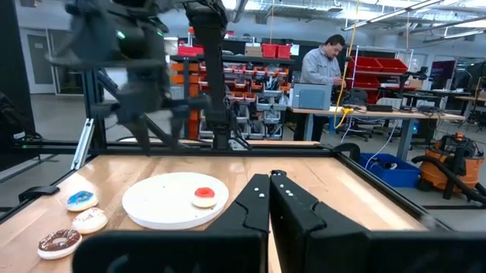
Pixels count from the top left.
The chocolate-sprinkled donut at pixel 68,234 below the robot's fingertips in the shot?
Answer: Yes.
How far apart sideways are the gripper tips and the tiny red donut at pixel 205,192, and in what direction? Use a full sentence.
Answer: To be in line with the tiny red donut at pixel 205,192, the fingertips should slide 8.6 cm left.
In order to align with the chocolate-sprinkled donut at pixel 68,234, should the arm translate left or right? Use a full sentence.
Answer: Relative to the gripper, the chocolate-sprinkled donut at pixel 68,234 is on the left.
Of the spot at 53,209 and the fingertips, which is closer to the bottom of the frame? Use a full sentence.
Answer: The spot at 53,209 is nearer the bottom of the frame than the fingertips.
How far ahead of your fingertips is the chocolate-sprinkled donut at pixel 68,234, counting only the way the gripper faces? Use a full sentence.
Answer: The axial distance from the jaws to the chocolate-sprinkled donut at pixel 68,234 is 17.7 cm.
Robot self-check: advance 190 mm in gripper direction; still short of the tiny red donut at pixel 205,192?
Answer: yes
